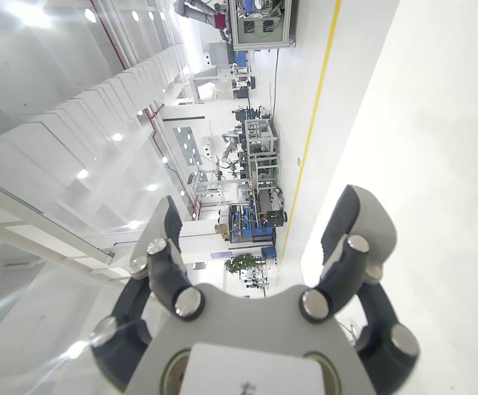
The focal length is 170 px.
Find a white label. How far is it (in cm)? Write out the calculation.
Position in the image: (216, 369)
Edges: (186, 369), (320, 369)
Apparent span = 320 - 186 = 134 px
Actual span ≈ 3.5 cm
Depth = focal length · actual span / apparent span = 170 · 3.5 / 134 = 4.4 cm
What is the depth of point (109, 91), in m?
3.320
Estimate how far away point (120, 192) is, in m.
4.415
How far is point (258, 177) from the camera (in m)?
4.618
